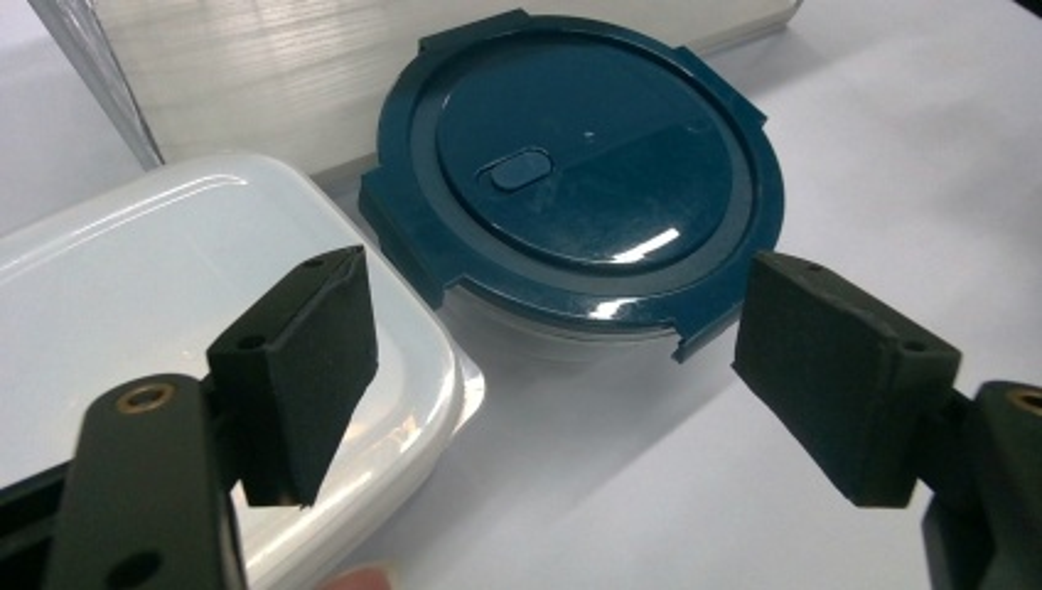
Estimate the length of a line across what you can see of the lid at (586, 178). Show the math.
Real size ~ 14.1 cm
Endpoints: (380, 135), (779, 220)
Size in the image = sqrt((779 - 380)**2 + (220 - 135)**2) = 408 px
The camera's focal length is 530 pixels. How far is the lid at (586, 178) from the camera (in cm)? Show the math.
Distance = focal length * real size / size in the image = 530 * 14.1 / 408 = 18.3 cm
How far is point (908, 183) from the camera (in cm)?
30.7
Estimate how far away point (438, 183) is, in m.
0.17
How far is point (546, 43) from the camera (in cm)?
21.4
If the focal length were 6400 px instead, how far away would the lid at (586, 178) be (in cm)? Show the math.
Distance = focal length * real size / size in the image = 6400 * 14.1 / 408 = 221.2 cm
